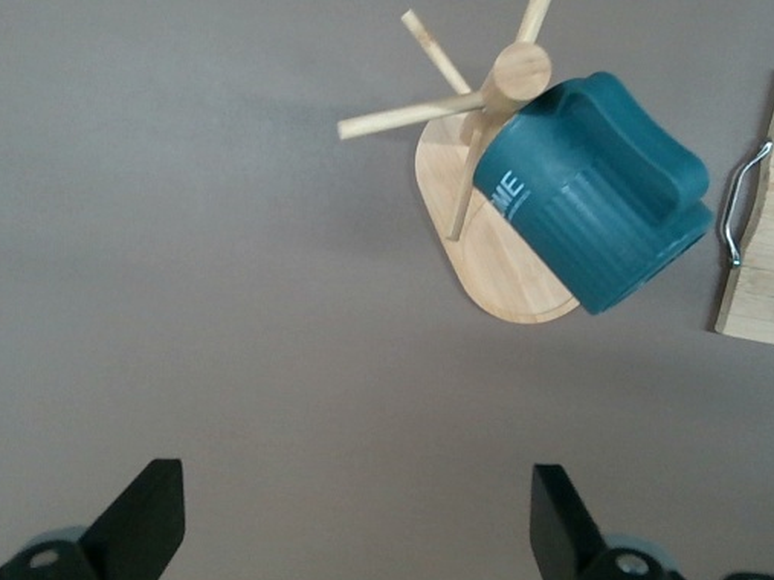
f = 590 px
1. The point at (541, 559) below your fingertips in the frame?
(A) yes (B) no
A
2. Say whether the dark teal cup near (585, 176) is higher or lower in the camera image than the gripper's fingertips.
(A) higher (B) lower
A
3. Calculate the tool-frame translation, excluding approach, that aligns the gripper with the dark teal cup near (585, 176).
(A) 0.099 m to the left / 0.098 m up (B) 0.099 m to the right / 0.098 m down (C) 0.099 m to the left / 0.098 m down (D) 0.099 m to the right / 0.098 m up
D
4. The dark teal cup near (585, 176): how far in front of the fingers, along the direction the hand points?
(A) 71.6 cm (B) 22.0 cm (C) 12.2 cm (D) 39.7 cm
C
